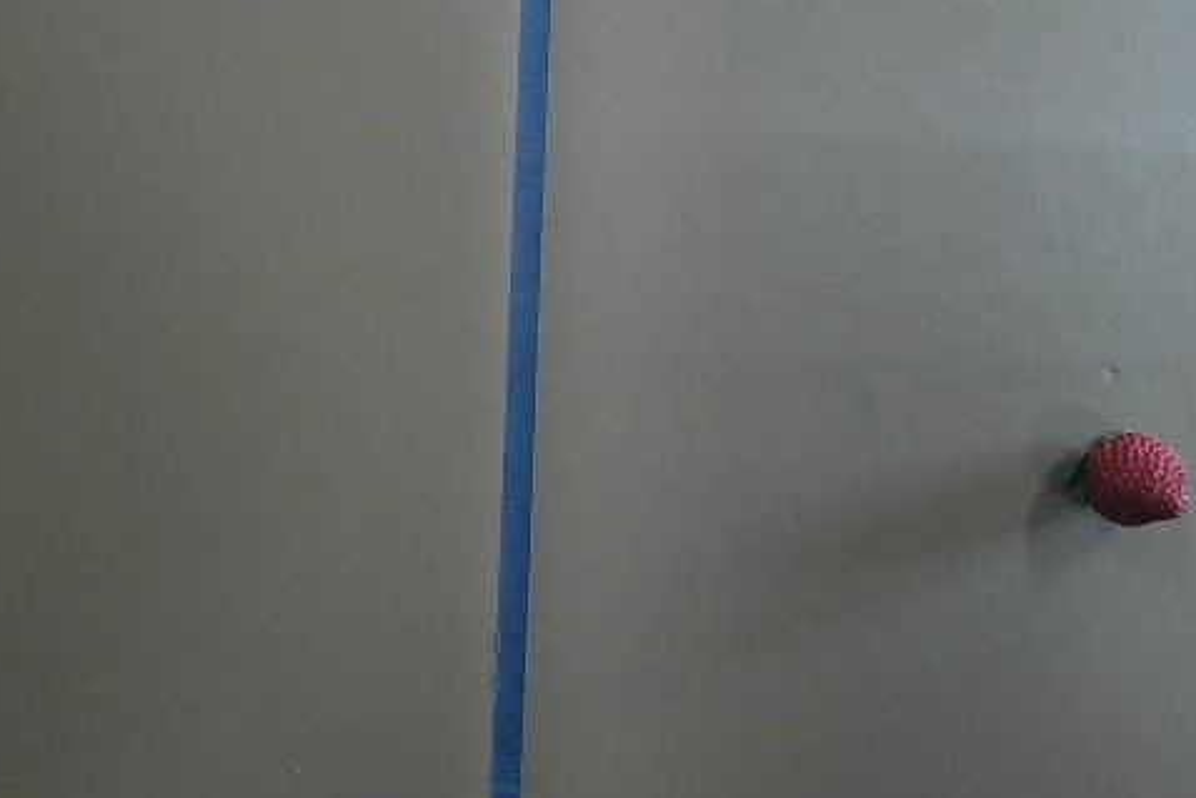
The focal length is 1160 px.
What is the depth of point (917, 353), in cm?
39.5
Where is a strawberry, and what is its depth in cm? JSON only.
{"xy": [1134, 476], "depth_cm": 37.4}
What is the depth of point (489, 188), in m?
0.379
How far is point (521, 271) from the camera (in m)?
0.380
